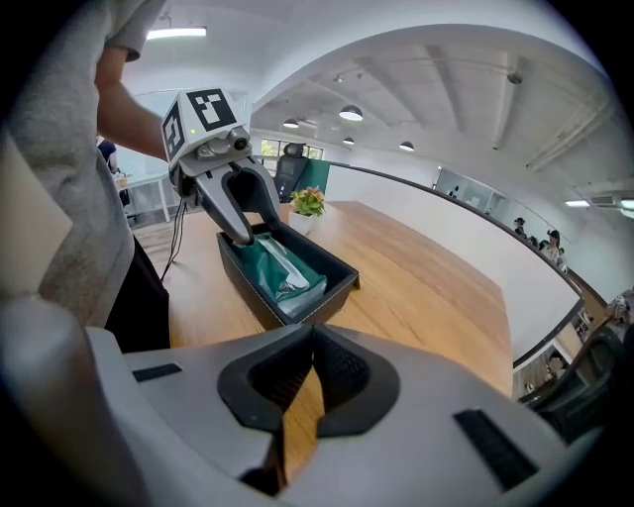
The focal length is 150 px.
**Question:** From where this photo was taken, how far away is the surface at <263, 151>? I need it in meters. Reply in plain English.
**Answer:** Close to 4.559 m.

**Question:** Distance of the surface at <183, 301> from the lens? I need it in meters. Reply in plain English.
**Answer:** Maybe 0.202 m.

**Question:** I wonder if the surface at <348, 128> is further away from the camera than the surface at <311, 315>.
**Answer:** Yes

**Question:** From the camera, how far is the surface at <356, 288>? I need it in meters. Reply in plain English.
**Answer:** The camera is 0.316 m from the surface at <356, 288>.

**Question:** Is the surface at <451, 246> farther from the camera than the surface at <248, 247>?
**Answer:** Yes

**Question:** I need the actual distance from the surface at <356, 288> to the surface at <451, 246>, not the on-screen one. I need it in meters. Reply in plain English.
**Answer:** Roughly 0.673 m.

